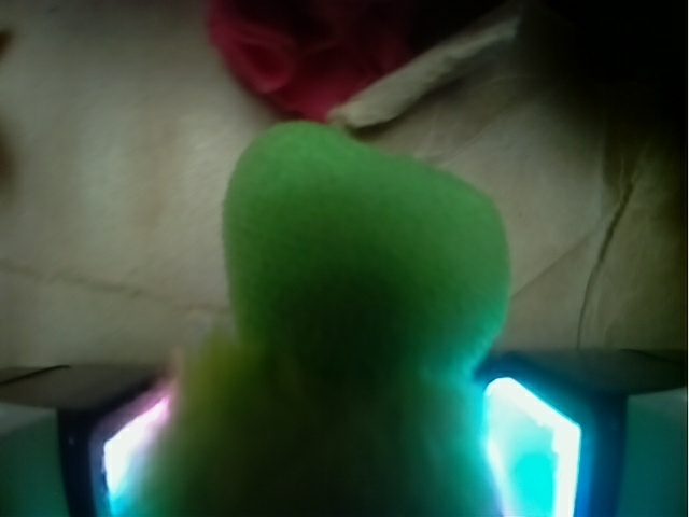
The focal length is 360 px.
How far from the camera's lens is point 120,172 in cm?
6.8
